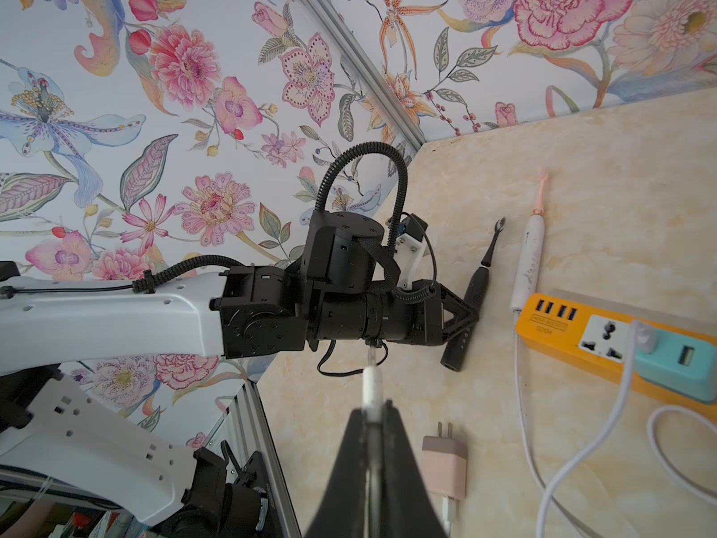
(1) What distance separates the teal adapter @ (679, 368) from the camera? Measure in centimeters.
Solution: 18.4 centimetres
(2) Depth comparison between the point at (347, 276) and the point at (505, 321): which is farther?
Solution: the point at (505, 321)
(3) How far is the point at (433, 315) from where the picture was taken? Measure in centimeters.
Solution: 30.8 centimetres
